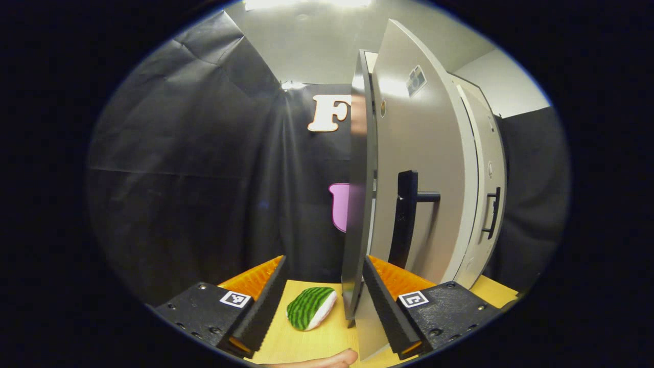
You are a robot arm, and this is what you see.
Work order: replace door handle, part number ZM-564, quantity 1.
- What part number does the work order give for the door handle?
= ZM-564
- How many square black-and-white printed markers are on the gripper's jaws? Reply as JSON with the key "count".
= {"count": 2}
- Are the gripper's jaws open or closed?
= The gripper's jaws are open.
- What is the true 3D distance from the point at (189, 177) to the point at (317, 92), in cm? Digits only.
= 79.2
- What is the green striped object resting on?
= A yellow wooden surface
- In this picture, how far from the camera is the point at (306, 290), in cm? Digits only.
= 51.2
- distance the point at (306, 290) and the green striped plush at (310, 306)
Report lengths in cm. Digits only.
= 11.0
- I'm checking: the green striped plush at (310, 306) further than 90 cm from the camera? Reply YES or NO.
= NO
